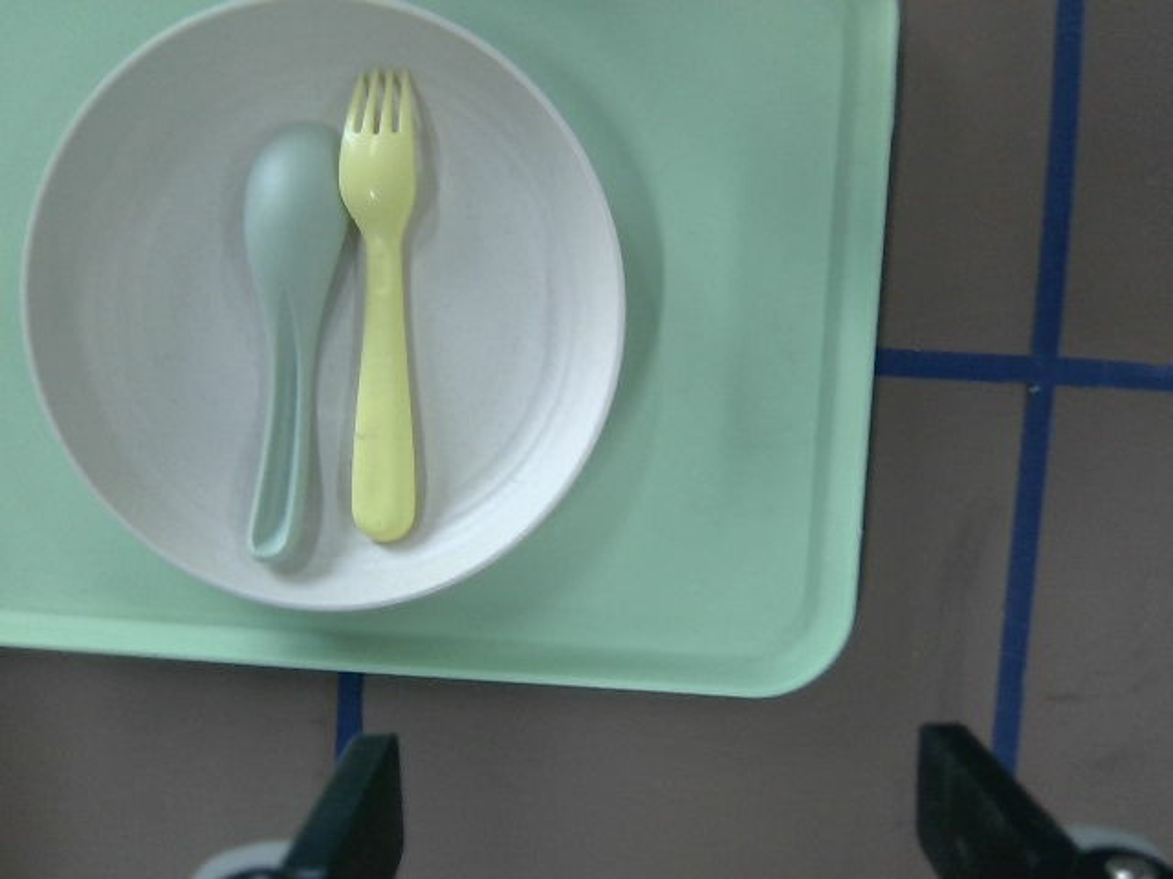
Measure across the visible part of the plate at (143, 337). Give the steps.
Physical size: about 19.3 cm
Edges: (24, 304), (622, 304)
Apparent size = 622 - 24 = 598 px
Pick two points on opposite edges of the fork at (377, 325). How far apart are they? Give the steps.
Physical size: about 15.9 cm
Edges: (377, 70), (377, 541)
Apparent size = 541 - 70 = 471 px
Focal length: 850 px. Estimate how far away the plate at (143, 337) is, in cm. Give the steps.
Distance = focal length * physical size / apparent size = 850 * 19.3 / 598 = 27.4 cm
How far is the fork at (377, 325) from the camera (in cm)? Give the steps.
Distance = focal length * physical size / apparent size = 850 * 15.9 / 471 = 28.7 cm
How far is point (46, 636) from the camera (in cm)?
30.2
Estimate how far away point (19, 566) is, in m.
0.308
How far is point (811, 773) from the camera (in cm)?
31.1
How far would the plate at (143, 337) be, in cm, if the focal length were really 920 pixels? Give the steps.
Distance = focal length * physical size / apparent size = 920 * 19.3 / 598 = 29.7 cm
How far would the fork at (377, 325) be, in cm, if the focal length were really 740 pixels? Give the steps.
Distance = focal length * physical size / apparent size = 740 * 15.9 / 471 = 25.0 cm
